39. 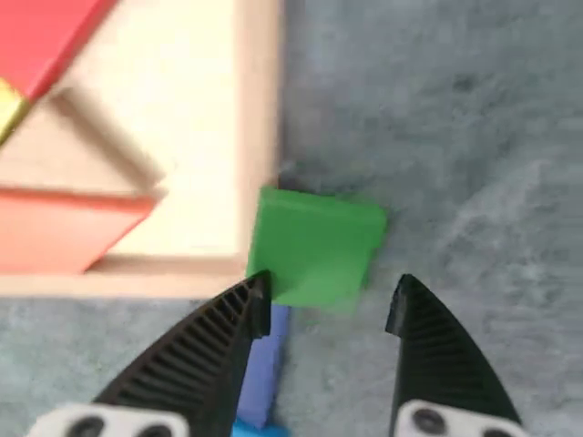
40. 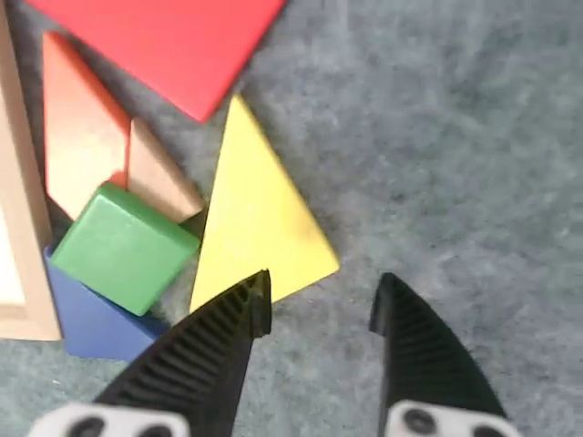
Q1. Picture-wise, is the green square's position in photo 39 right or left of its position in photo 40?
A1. right

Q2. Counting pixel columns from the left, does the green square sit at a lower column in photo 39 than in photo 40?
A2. no

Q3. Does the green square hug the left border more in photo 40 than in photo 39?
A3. yes

